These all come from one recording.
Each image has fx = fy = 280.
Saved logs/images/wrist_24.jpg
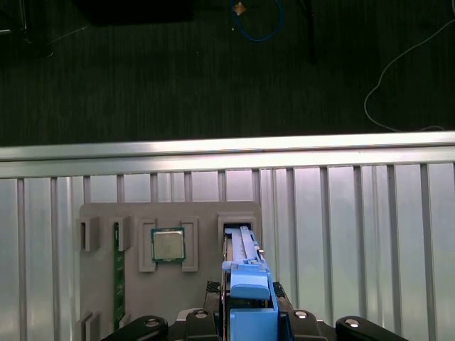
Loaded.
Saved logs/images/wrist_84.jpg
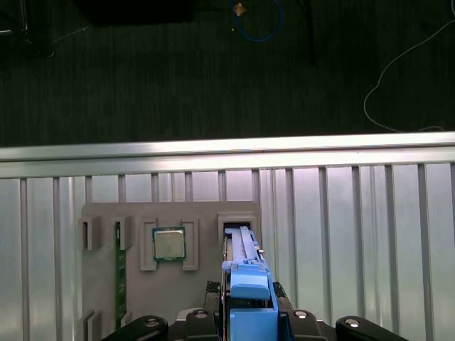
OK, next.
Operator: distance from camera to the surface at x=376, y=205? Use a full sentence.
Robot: The surface at x=376, y=205 lies at roughly 33.3 cm from the camera.
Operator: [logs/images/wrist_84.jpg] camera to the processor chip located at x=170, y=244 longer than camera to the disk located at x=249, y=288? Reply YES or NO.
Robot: YES
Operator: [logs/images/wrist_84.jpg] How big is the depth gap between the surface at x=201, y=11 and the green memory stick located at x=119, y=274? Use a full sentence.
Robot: The depth of the surface at x=201, y=11 exceeds that of the green memory stick located at x=119, y=274 by 86.2 cm.
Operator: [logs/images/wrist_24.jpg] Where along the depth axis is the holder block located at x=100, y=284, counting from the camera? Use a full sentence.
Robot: The holder block located at x=100, y=284 lies at roughly 31.6 cm from the camera.
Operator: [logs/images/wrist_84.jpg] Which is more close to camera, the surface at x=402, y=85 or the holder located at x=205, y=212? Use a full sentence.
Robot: Looking at the surface at x=402, y=85 and the holder located at x=205, y=212, what sits nearer the lens is the holder located at x=205, y=212.
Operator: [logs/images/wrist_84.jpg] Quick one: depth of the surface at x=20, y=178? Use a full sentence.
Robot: The surface at x=20, y=178 sits 33.2 cm from the camera.
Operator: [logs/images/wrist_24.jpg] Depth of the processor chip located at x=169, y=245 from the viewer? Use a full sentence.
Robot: The camera is separated from the processor chip located at x=169, y=245 by 30.7 cm.
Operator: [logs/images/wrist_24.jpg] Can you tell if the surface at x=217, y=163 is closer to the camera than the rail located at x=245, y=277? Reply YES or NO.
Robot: NO
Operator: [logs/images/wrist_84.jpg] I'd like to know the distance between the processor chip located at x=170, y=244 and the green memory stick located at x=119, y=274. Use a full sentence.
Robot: In the real scene, the processor chip located at x=170, y=244 and the green memory stick located at x=119, y=274 are separated by 6.4 cm, point to point.
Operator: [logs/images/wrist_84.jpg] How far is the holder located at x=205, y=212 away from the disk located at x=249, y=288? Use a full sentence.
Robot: Measured point to point, the holder located at x=205, y=212 and the disk located at x=249, y=288 are 20.0 cm apart.
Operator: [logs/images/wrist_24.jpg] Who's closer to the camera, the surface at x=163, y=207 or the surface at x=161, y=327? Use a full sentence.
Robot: Checking the surface at x=163, y=207 against the surface at x=161, y=327, the one with less depth is the surface at x=161, y=327.
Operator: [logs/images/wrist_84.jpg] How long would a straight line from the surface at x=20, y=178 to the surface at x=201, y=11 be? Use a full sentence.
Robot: The actual distance between the surface at x=20, y=178 and the surface at x=201, y=11 is close to 109.0 cm.
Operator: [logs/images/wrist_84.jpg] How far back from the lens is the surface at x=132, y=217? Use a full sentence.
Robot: The camera sees the surface at x=132, y=217 at a depth of 32.1 cm.
